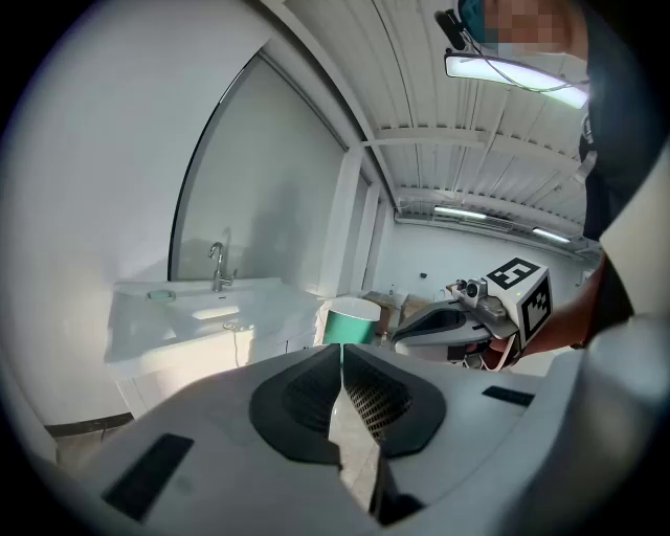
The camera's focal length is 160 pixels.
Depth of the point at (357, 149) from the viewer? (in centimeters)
Depth: 177.8 centimeters.

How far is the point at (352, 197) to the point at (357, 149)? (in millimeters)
approx 682 millimeters

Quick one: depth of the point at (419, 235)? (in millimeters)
Approximately 3988 millimeters.

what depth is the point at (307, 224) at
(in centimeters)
I'd say 151.9 centimeters.

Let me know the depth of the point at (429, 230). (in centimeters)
Close to 387.7 centimeters.

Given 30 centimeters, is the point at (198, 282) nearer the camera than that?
No.

